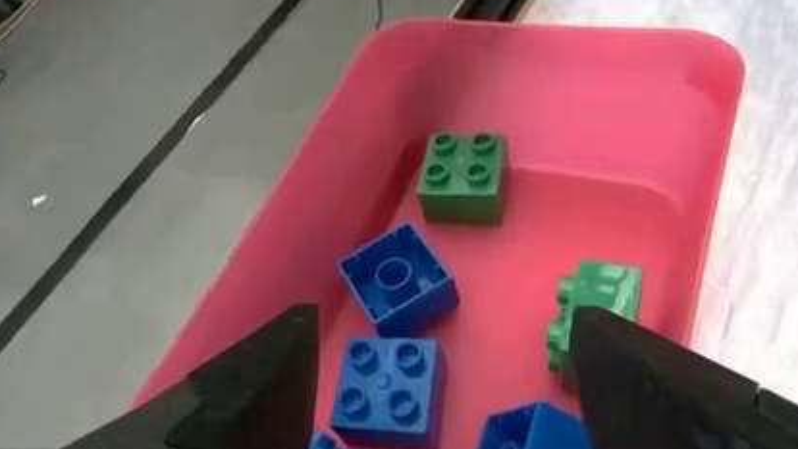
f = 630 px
(1) How much jaw opening does the small green block at (461, 191) require (mm)? No need to be exact.
Solution: 32
(2) How far off is the small green block at (461, 191) from whoever took this picture (mm)? No need to be exact.
Solution: 242
